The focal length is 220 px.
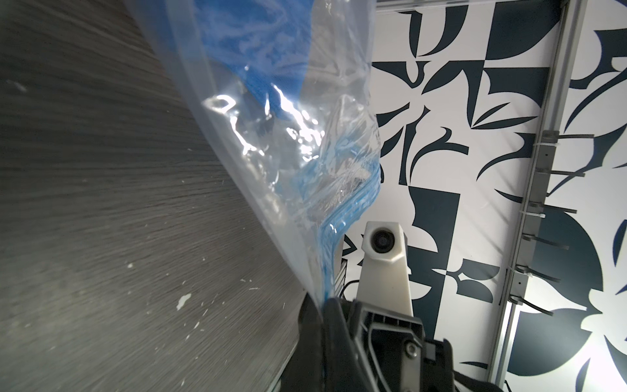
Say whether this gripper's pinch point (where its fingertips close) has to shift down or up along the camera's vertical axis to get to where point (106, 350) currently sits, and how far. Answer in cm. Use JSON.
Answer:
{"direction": "down", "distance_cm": 2.7}

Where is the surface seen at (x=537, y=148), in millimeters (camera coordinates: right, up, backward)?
(509, 88, -514)

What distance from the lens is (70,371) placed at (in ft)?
0.329

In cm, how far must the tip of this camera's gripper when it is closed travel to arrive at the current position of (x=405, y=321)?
6.8

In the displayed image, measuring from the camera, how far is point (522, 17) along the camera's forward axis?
52.8cm

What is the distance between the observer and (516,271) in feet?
1.751

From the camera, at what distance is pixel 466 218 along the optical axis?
1.938ft

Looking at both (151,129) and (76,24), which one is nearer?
(76,24)

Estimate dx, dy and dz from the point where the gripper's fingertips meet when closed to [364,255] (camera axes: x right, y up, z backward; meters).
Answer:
(0.038, -0.003, -0.092)

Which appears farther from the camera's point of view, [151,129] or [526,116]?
[526,116]

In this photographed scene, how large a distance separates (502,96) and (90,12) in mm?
733

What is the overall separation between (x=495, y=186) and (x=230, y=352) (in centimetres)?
66.0

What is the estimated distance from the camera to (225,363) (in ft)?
0.675

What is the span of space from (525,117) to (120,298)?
76.9 cm

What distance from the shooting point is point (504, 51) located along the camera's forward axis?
0.544 m

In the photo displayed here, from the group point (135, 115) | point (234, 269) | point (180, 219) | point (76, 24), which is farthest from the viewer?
point (234, 269)

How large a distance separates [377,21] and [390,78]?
0.164 metres

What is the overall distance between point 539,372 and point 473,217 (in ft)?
1.292

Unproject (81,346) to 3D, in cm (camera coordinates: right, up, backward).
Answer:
(-11.2, -6.9, -10.3)

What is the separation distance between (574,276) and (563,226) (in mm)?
113

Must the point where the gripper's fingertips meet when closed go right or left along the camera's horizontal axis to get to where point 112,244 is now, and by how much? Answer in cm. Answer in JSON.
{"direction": "left", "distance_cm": 10.2}

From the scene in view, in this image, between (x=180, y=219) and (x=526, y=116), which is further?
(x=526, y=116)

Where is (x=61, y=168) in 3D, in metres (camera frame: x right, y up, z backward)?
(-0.104, 0.008, -0.089)

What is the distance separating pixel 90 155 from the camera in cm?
9.6

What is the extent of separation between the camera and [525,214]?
0.525m

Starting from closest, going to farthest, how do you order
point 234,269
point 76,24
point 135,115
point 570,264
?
point 76,24, point 135,115, point 234,269, point 570,264

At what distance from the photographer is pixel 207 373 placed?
185 mm
